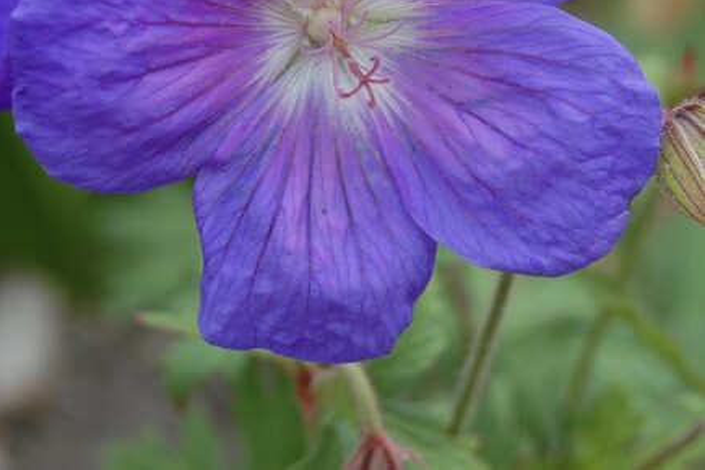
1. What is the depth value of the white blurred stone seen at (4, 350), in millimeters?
Its depth is about 298 millimeters.
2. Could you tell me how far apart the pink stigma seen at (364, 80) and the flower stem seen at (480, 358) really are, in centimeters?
Somewhere around 3 centimeters.
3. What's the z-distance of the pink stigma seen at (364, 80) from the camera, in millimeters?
149 millimeters.
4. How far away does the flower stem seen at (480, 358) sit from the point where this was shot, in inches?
6 inches from the camera.
